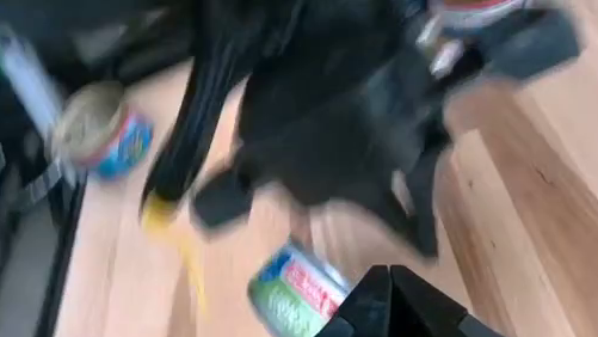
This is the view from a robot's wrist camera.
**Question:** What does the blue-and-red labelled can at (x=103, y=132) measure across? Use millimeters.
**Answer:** 91

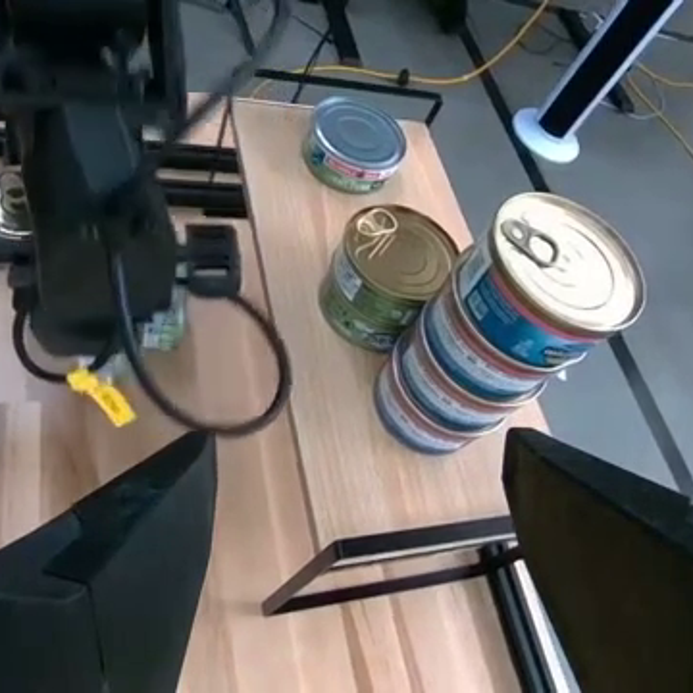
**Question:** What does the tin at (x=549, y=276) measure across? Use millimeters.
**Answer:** 78

